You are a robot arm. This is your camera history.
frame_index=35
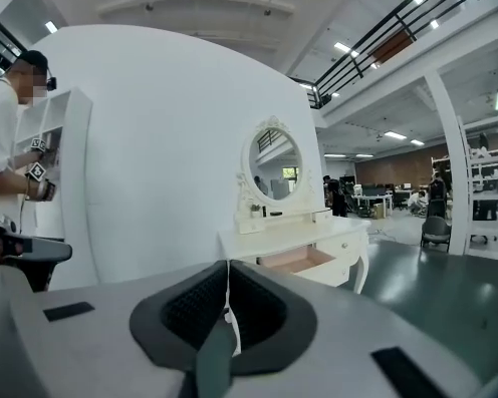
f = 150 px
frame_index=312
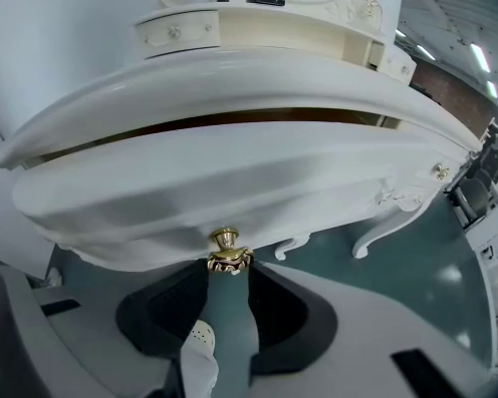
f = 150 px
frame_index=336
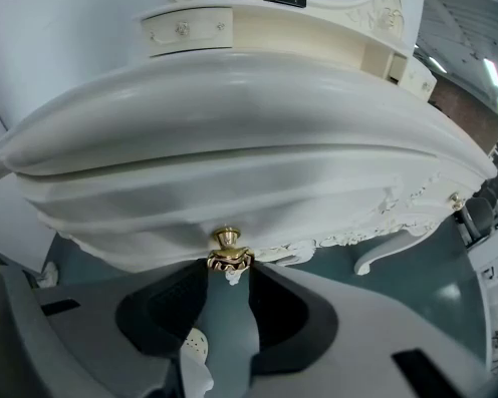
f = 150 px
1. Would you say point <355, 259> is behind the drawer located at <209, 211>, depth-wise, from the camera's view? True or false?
True.
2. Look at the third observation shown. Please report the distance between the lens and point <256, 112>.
~5.8 centimeters.
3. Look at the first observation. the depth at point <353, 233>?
~86.3 centimeters.
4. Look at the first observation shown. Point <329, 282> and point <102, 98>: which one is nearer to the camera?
Point <329, 282>.
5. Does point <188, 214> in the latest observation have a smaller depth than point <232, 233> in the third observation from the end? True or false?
True.
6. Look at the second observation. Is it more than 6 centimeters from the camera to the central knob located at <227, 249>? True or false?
True.
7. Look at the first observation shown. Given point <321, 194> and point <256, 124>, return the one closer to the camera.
Point <256, 124>.
